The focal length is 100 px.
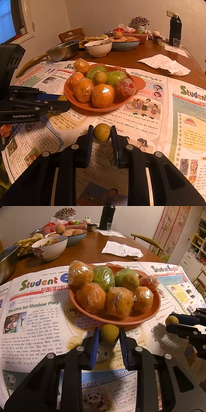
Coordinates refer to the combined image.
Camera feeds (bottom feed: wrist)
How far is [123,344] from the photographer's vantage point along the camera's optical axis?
0.088 m

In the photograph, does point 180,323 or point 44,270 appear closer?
point 180,323

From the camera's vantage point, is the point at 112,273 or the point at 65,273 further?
the point at 65,273

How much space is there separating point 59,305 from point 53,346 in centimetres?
6.5

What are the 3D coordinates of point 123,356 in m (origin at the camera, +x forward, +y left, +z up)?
(0.078, -0.018, -0.042)

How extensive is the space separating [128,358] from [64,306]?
12.0cm

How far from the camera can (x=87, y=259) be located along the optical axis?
252 millimetres

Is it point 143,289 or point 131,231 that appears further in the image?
point 131,231

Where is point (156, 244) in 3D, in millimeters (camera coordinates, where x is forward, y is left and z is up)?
(840, -631, 778)

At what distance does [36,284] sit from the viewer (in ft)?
0.531

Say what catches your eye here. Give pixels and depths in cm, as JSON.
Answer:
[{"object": "small round greenish fruit", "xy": [110, 336], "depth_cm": 10.7}, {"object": "white bowl", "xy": [50, 247], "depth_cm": 18.4}, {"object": "orange-brown plate", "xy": [147, 315], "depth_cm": 13.9}, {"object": "round wooden table", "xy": [85, 252], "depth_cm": 28.2}]

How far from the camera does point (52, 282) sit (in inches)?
6.84

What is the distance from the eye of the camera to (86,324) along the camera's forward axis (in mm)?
137

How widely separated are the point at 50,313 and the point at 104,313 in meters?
0.084

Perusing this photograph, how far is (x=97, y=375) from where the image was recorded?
0.324 feet

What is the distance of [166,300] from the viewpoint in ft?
0.637

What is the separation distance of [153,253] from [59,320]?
535 mm

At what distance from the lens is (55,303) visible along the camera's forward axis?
14.8cm
